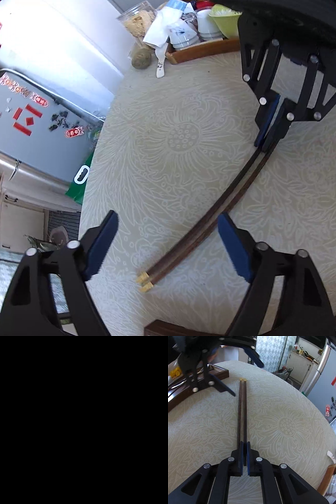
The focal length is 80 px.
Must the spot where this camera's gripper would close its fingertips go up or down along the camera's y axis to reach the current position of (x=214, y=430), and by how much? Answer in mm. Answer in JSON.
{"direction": "up", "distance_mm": 22}

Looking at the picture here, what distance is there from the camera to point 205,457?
0.10 meters

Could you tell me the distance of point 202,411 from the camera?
5.95 inches

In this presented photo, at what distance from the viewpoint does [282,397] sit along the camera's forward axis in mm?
214

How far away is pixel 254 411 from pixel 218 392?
11.2cm

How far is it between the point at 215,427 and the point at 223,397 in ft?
0.28

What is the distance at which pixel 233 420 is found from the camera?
150 millimetres

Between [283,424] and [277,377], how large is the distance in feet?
0.76

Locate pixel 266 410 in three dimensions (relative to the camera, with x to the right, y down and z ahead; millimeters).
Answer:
(32, -21, 175)

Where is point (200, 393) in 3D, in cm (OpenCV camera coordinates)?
(-14.8, -8.0, 18.5)

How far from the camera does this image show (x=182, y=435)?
114 mm

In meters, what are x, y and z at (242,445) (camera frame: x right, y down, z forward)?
(-0.013, 0.036, 0.105)

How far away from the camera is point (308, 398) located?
0.60m

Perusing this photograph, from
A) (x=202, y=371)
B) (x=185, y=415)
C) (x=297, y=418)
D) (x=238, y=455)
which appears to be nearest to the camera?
(x=238, y=455)

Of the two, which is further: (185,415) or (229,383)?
(229,383)

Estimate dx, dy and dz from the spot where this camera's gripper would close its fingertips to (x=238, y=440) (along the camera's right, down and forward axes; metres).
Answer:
(-0.012, -0.006, 0.002)

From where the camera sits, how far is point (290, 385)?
0.27 meters

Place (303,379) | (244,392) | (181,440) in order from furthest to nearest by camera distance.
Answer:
(303,379)
(244,392)
(181,440)

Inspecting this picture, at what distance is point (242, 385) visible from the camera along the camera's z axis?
0.717 ft

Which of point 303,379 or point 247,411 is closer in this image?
point 247,411

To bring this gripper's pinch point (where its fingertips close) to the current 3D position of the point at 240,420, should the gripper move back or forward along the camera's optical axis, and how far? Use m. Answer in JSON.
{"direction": "forward", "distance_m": 0.025}

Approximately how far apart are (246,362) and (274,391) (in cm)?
70.6

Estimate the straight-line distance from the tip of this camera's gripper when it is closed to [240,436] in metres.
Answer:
0.02

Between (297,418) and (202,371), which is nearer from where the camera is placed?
(297,418)

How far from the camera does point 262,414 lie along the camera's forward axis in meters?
0.17

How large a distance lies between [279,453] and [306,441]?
82 mm

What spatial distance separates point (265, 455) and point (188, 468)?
5.44 inches
